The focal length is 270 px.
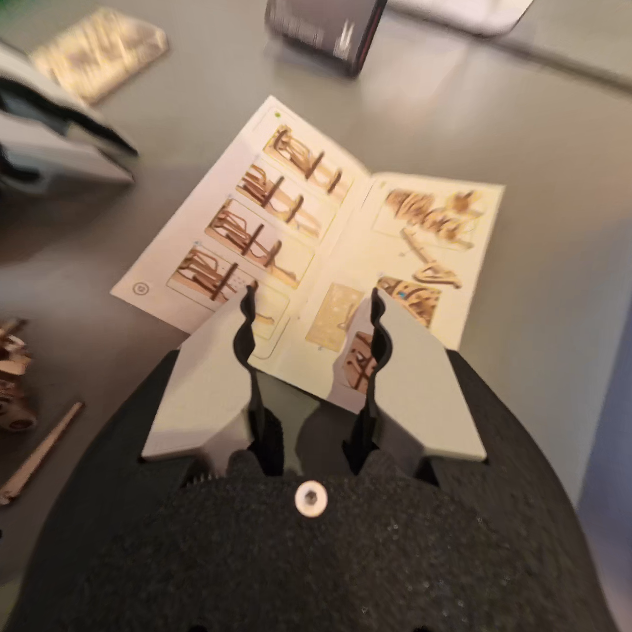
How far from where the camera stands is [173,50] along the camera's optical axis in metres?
0.27

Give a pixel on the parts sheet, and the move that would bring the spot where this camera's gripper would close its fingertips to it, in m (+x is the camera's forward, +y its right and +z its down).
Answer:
(99, 51), offset (0.109, -0.213, -0.245)

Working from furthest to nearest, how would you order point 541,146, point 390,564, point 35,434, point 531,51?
point 531,51 → point 541,146 → point 35,434 → point 390,564

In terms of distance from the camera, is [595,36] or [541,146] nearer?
[541,146]

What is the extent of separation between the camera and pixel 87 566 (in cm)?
4.5

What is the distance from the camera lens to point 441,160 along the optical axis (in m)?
0.21

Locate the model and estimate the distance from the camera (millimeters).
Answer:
(13, 376), 140 millimeters

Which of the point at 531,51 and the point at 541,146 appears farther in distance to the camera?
the point at 531,51

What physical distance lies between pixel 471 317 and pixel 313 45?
0.27 m

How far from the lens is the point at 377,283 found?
0.17 m

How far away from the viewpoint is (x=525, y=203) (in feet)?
0.64

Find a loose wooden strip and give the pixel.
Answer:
(41,451)

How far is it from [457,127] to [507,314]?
16.8 cm

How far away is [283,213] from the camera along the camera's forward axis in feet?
0.63

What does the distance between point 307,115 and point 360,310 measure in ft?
0.61

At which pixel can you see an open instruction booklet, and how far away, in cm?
(307,239), 18.4 cm

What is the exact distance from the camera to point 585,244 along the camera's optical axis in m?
0.18

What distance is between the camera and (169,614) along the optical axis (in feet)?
0.12

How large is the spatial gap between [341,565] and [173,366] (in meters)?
0.07

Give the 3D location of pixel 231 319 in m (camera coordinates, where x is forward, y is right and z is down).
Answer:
(0.105, -0.033, 0.002)

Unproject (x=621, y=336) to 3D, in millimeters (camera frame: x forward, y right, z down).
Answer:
(158, 182, 12)
